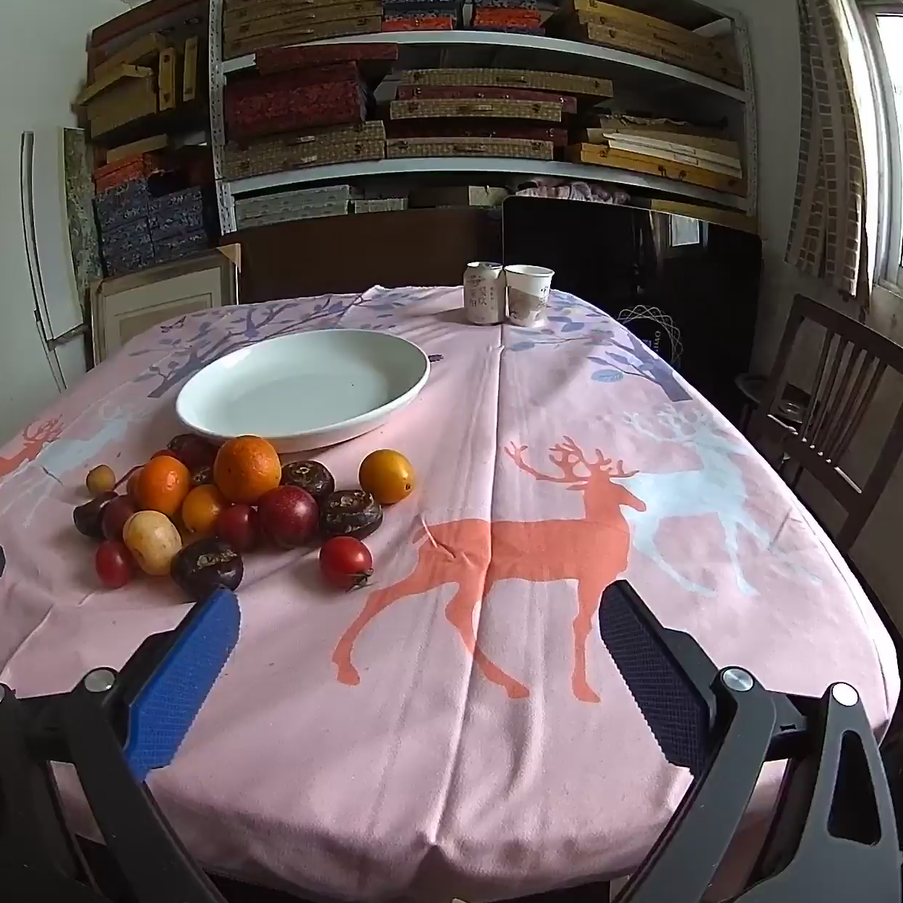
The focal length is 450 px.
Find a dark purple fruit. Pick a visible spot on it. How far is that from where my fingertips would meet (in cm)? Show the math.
Where the fingertips would meet: at (424, 583), depth ≈ 12.9 cm
Dark purple fruit: at (347, 511), depth ≈ 27.4 cm
Forward = object depth - fingertip depth = 27.4 - 12.9 = 14.5 cm
Right of the fingertips ≈ -4.7 cm
Down from the fingertips ≈ -0.5 cm
Total distance = √(forward² + right² + down²) = √(14.5² + (-4.7)² + (-0.5)²) = 15.3 cm
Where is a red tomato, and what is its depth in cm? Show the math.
Position in the image: (347, 563)
Edges: (345, 536), (345, 589)
Apparent size = 589 - 536 = 53 px
True size ≈ 3.0 cm
Distance from the camera = focal length × true size / apparent size = 450 × 3.0 / 53 = 25.5 cm
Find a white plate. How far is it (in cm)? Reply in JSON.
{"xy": [303, 390], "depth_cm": 46.0}
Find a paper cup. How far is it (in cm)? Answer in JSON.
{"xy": [528, 283], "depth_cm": 59.3}
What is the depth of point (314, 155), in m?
1.140
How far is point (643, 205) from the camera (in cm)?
120.0
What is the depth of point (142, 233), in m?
1.301
